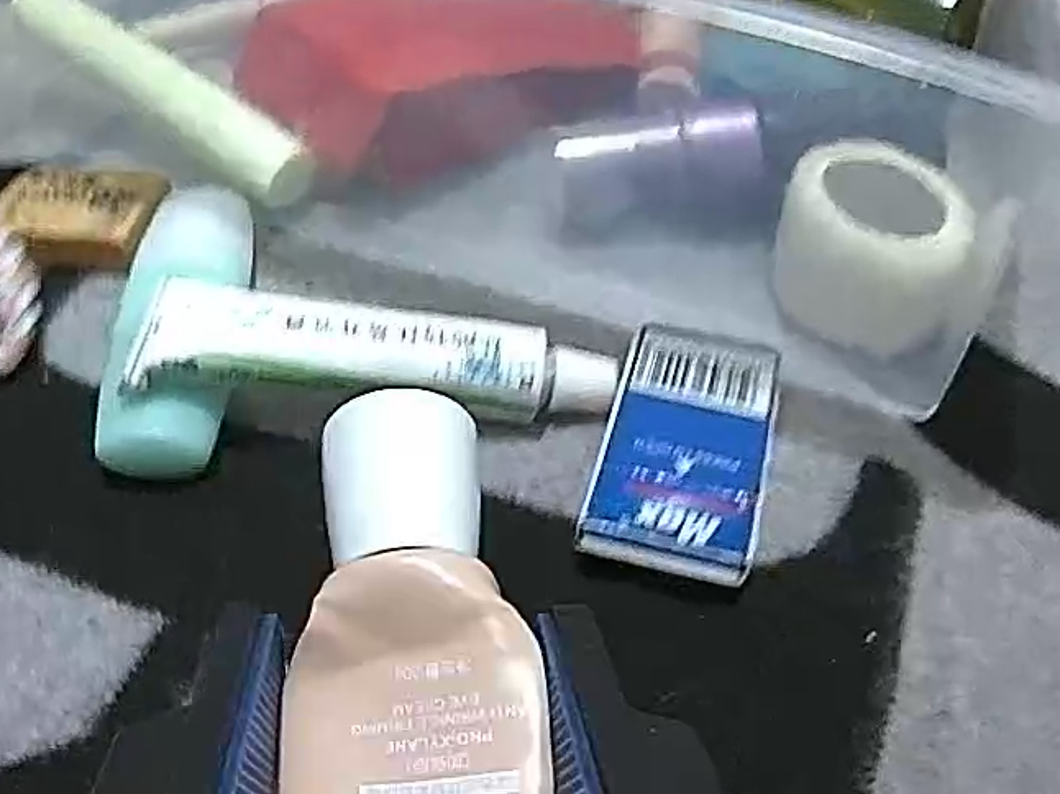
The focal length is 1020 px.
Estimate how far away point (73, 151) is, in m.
0.23
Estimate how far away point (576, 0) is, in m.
0.14
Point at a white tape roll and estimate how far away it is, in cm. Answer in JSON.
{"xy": [875, 230], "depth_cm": 14.9}
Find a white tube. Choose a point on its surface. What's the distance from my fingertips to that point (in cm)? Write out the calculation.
Where the fingertips would meet: pixel (401, 670), depth ≈ 12.9 cm
White tube: pixel (210, 333), depth ≈ 16.9 cm
Ahead = object depth - fingertip depth = 16.9 - 12.9 = 4.0 cm
Right of the fingertips ≈ -3.2 cm
Down from the fingertips ≈ -4.6 cm
Distance = √(ahead² + right² + down²) = √(4.0² + (-3.2)² + (-4.6)²) = 6.9 cm
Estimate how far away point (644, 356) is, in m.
0.18
